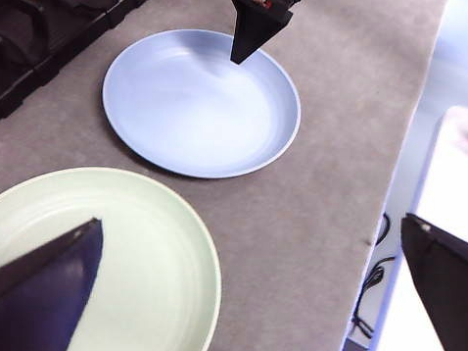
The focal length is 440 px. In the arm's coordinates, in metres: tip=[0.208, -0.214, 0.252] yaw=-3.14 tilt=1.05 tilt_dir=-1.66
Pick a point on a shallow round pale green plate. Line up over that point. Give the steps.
Shallow round pale green plate: pixel (153, 268)
Where the gripper would land: below the picture
Error right in the picture ~ -0.045 m
Error up in the picture ~ 0.083 m
Picture right, in the arm's axes = (cos(yaw), sin(yaw)) = (cos(-3.14), sin(-3.14)) = (-1.000, -0.002)
Picture up, in the arm's axes = (-sin(yaw), cos(yaw)) = (0.002, -1.000)
Move = error right * picture right + error up * picture up = -0.045 * (-1.000, -0.002) + 0.083 * (0.002, -1.000) = (0.045, -0.083) m
Goal = tip + move = (0.208, -0.214) + (0.045, -0.083) = (0.253, -0.297) m
Length of the move = sqrt(0.045**2 + (-0.083)**2) = 0.094 m
Lined up already (within 0.02 m)? 0.094 >= 0.02, so no
